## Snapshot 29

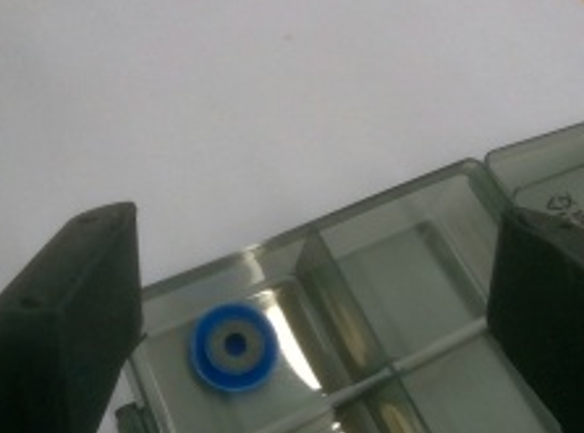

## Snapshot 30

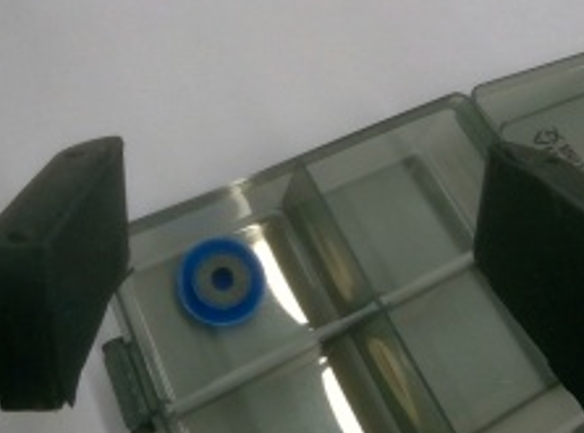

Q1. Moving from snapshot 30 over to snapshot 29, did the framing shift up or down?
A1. Up.

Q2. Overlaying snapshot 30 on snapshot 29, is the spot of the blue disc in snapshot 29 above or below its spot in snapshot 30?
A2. Below.

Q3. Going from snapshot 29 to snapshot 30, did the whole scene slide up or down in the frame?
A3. Up.

